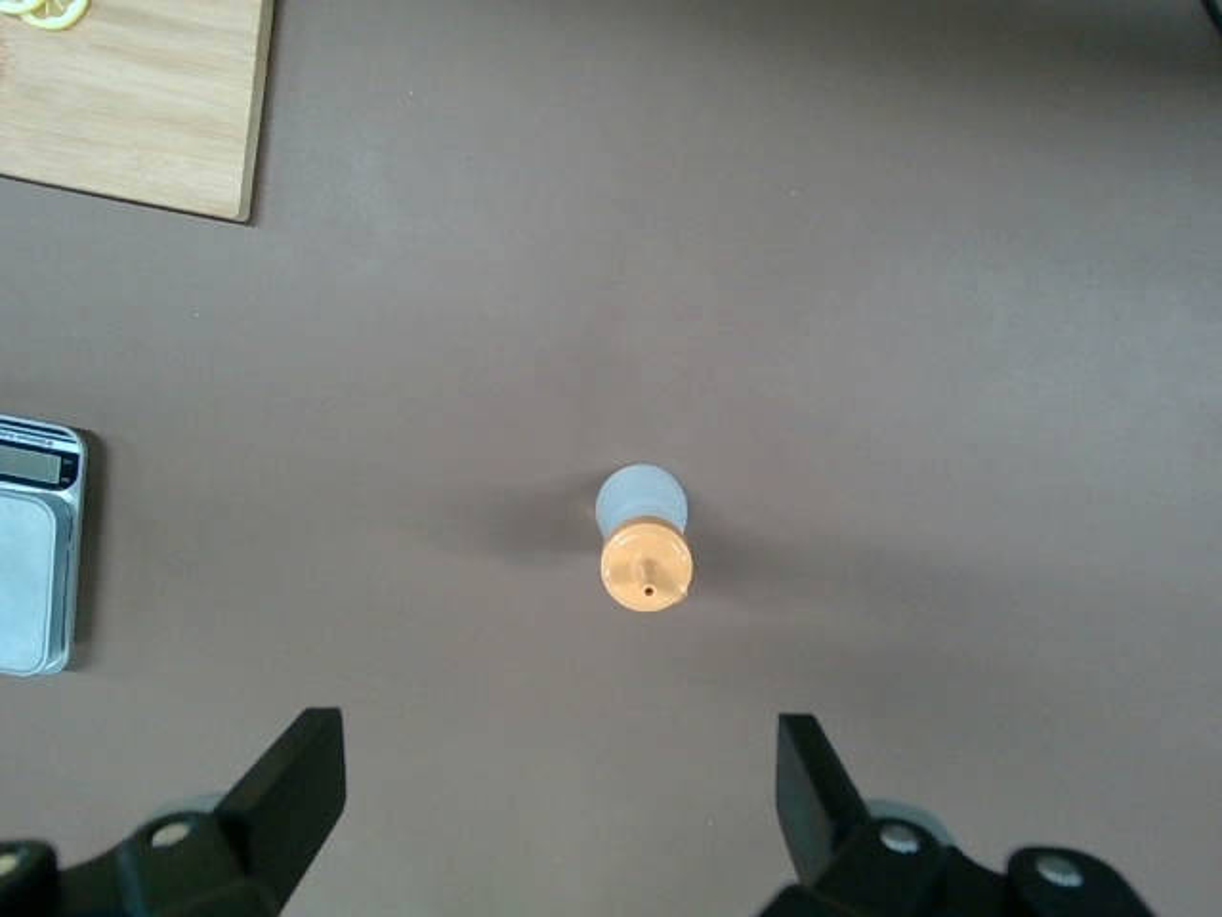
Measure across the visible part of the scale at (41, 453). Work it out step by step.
True span ≈ 19.7 cm
Opposite edges: (42, 423), (42, 673)
Span in the image = 673 - 423 = 250 px
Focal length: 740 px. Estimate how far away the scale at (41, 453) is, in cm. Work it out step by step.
Distance = focal length * true span / span in the image = 740 * 19.7 / 250 = 58.3 cm
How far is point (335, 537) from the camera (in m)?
0.591
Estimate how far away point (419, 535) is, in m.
0.590
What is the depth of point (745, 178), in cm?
54.4
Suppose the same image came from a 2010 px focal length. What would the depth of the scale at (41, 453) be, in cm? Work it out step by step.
Distance = focal length * true span / span in the image = 2010 * 19.7 / 250 = 158.4 cm
